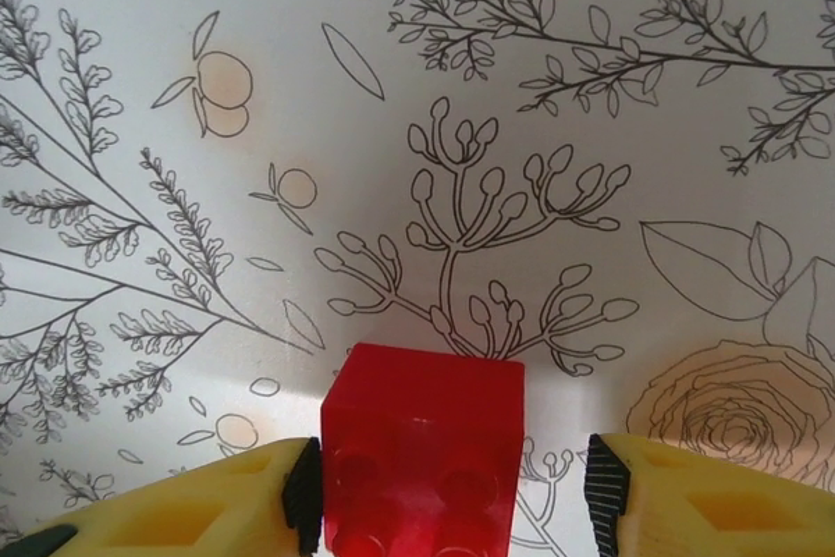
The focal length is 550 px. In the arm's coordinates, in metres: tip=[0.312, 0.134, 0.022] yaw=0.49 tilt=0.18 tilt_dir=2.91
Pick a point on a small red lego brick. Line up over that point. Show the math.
Small red lego brick: pixel (422, 428)
Spot straight below the gripper: (456, 461)
Gap right in the image ≈ -0.005 m
Gap up in the image ≈ 0.013 m
Image right, in the arm's axes = (cos(yaw), sin(yaw)) = (cos(0.49), sin(0.49)) = (0.882, 0.471)
Image up, in the arm's axes = (-sin(yaw), cos(yaw)) = (-0.471, 0.882)
Move = gap right · image right + gap up · image up = -0.005 · (0.882, 0.471) + 0.013 · (-0.471, 0.882) = (-0.011, 0.009) m
New position = tip + move = (0.312, 0.134) + (-0.011, 0.009) = (0.301, 0.143) m
Distance to move = √((-0.011)² + 0.009²) = 0.014 m
Lined up before moving (within 0.02 m)? 0.014 < 0.02, so yes
